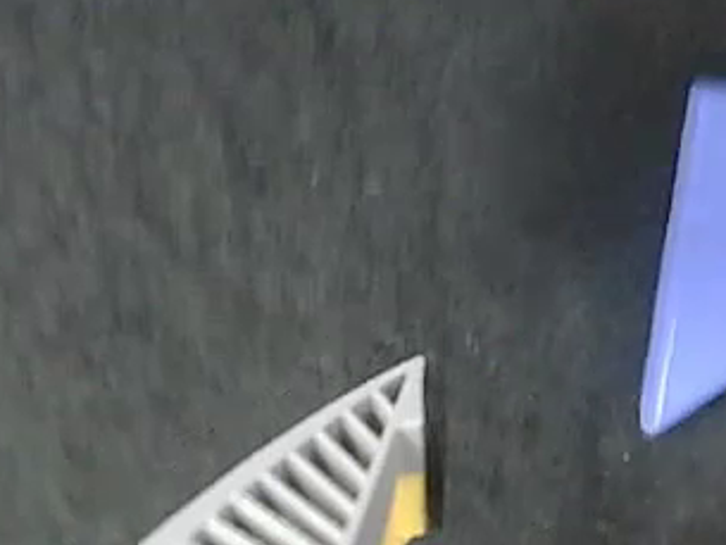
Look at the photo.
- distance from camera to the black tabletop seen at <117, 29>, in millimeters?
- 145 mm
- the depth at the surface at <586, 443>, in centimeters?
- 15.0 cm
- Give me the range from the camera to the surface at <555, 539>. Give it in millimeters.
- 155 mm
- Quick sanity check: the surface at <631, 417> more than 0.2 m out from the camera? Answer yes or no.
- No
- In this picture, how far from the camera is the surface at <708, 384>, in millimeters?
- 133 mm
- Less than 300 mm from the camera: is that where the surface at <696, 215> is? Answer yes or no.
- Yes
